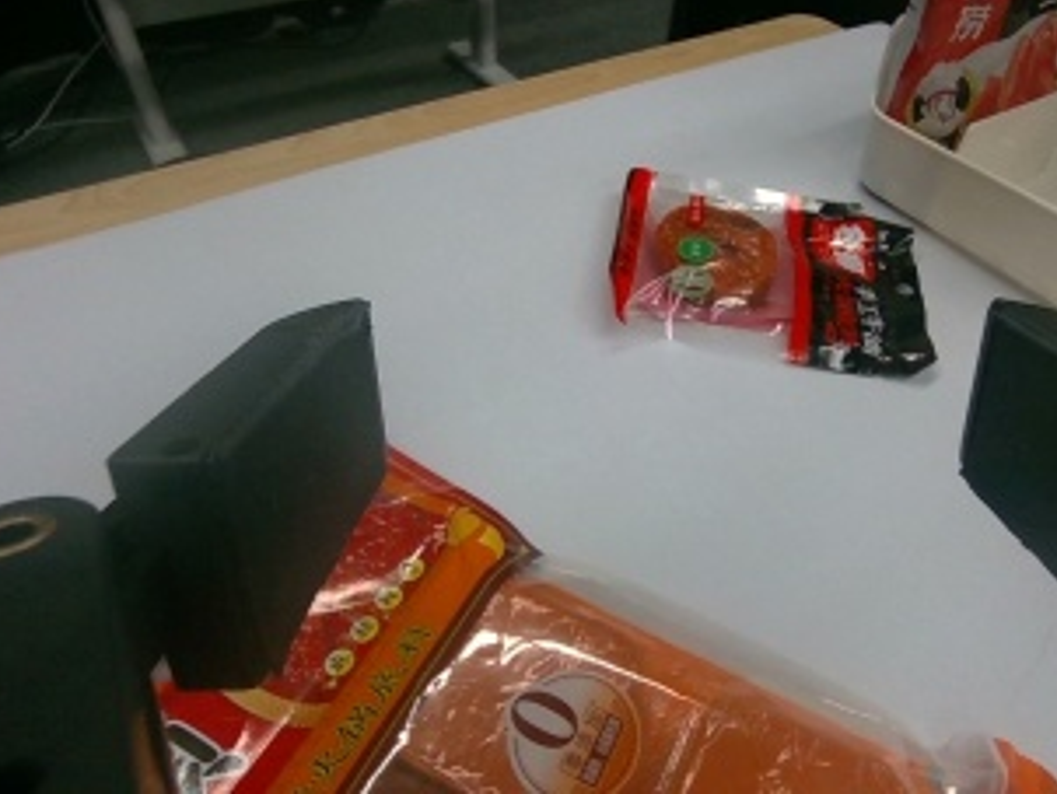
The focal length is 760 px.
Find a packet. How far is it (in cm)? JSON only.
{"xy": [750, 260], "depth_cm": 36.0}
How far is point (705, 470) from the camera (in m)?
0.295
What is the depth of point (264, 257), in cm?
35.8
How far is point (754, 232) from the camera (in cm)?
37.2
